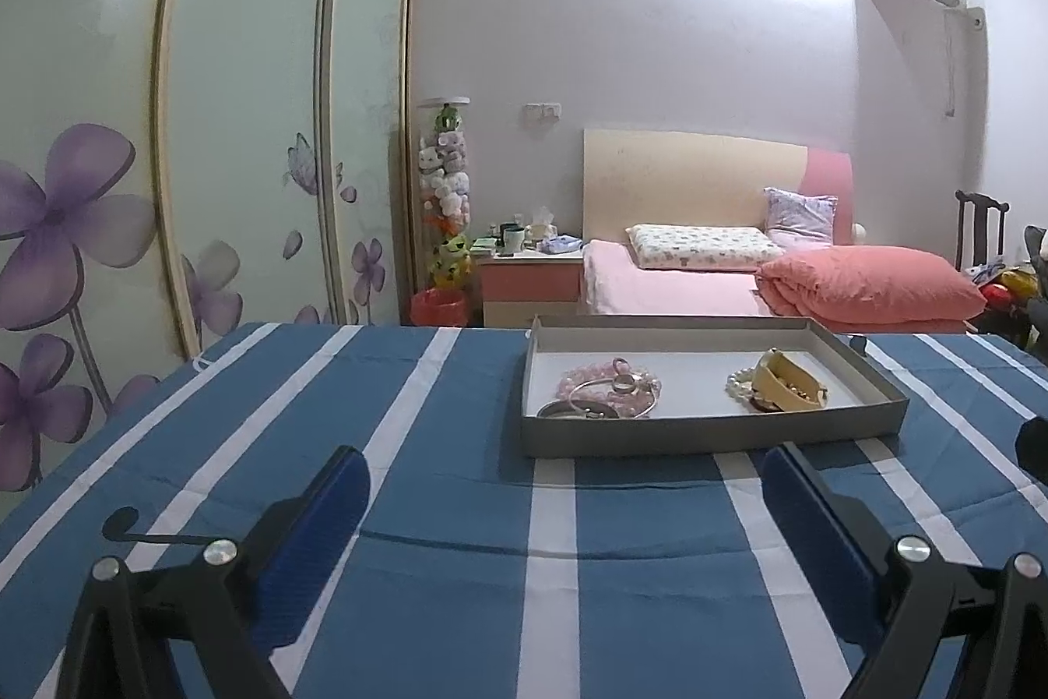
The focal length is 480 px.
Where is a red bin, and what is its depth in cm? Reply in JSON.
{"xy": [437, 307], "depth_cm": 201.6}
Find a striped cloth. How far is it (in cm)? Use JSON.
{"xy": [528, 638], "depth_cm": 19.2}
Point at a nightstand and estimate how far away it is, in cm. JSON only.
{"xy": [523, 286], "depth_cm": 211.8}
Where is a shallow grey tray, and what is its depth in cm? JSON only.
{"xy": [692, 353], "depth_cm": 50.3}
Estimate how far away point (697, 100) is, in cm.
216.1
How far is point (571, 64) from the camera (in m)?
2.102
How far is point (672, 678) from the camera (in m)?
0.169
